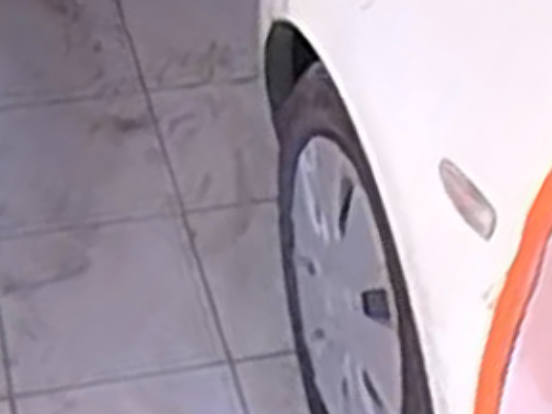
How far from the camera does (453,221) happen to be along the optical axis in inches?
47.76

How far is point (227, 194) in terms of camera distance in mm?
2209

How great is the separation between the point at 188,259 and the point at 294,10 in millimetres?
631

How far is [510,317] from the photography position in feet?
3.676

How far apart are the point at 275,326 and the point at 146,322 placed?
19.7 centimetres

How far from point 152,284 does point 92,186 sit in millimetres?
238

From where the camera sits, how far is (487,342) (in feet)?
3.843

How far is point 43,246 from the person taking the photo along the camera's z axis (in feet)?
6.961

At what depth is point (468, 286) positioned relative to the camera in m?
1.194

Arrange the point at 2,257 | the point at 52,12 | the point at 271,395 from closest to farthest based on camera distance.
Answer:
the point at 271,395 < the point at 2,257 < the point at 52,12

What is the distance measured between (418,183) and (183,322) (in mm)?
797

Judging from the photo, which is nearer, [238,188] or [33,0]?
[238,188]

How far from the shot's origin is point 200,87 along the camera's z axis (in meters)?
2.417

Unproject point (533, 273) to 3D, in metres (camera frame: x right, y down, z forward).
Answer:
(0.196, 0.050, 1.069)

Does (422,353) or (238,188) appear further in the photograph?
(238,188)

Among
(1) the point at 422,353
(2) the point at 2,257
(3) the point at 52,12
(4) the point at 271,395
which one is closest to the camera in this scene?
(1) the point at 422,353

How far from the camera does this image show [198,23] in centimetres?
253.3

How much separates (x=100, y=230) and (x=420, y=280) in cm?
94.3

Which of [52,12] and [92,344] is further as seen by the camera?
[52,12]

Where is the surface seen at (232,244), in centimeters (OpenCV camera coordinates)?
(-6.6, 5.6, 208.9)

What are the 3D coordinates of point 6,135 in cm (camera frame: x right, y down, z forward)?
(-46.1, -12.3, 233.0)

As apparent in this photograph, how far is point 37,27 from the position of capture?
251.8 cm

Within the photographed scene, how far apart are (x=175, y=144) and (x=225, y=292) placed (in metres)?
0.346
